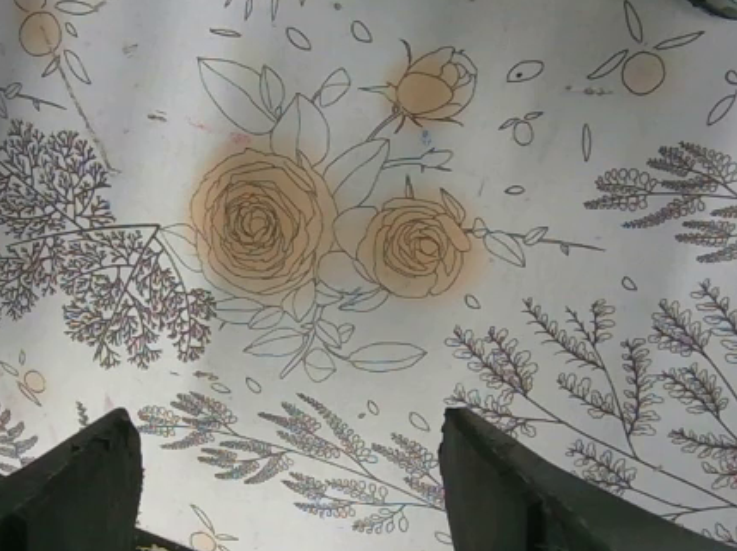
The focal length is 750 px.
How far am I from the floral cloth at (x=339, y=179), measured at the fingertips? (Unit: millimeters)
Measured from the fingertips, the floral cloth at (x=339, y=179) is 72 mm away.
